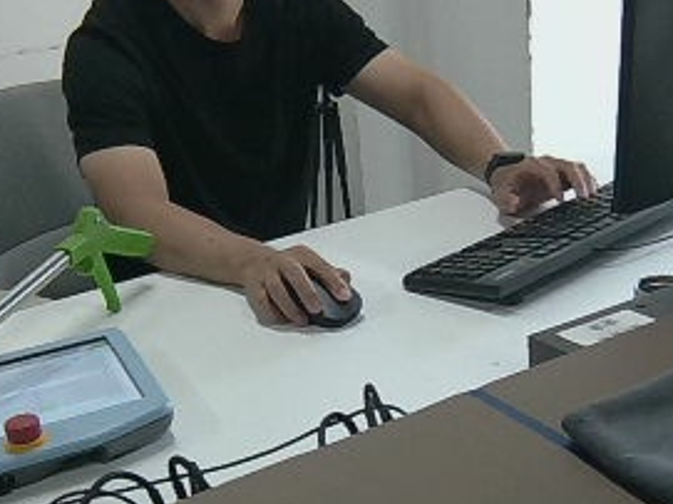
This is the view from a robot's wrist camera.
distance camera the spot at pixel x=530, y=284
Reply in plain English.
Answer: Looking through the camera, the spot at pixel x=530, y=284 is about 1.199 metres away.
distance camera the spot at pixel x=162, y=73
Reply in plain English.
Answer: Looking through the camera, the spot at pixel x=162, y=73 is about 1.494 metres away.
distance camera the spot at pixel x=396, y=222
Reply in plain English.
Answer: Looking through the camera, the spot at pixel x=396, y=222 is about 1.498 metres away.
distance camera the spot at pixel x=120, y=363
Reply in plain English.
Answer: Looking through the camera, the spot at pixel x=120, y=363 is about 1.077 metres away.
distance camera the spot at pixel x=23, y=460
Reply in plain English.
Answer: Looking through the camera, the spot at pixel x=23, y=460 is about 0.912 metres away.
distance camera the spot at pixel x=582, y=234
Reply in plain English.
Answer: Looking through the camera, the spot at pixel x=582, y=234 is about 1.286 metres away.
